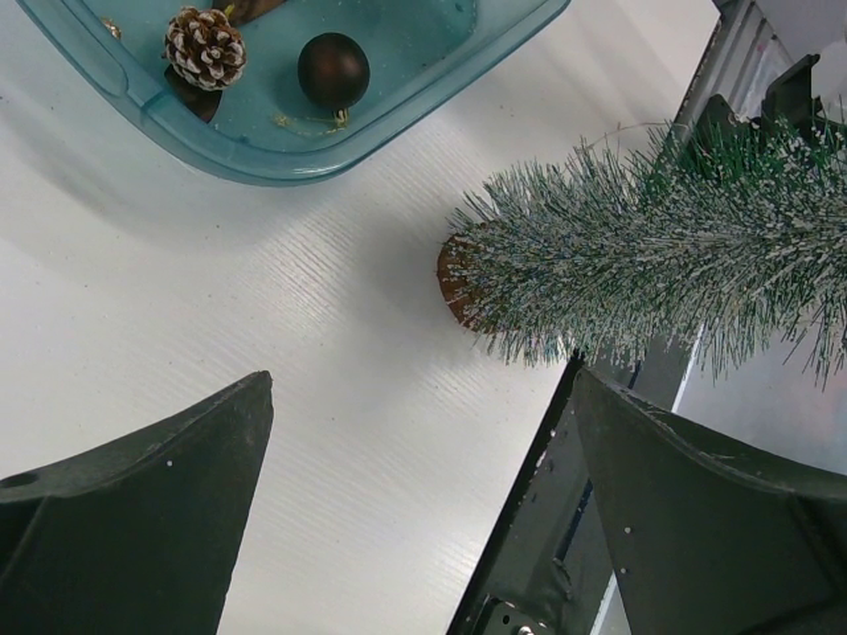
**Question:** Is the dark brown ball sitting left or right of the fingertips?
**Answer:** It's left for the dark brown ball.

**Question:** How deep is the pine cone @ (204, 49) relative to the fingertips, in the gripper's pointing direction? A rough figure will do.
**Answer:** Something like 23 cm.

**Question:** By how much, and which way, is the pine cone @ (204, 49) off to the side of the gripper? A rough figure will do.
**Answer:** About 13 cm to the left.

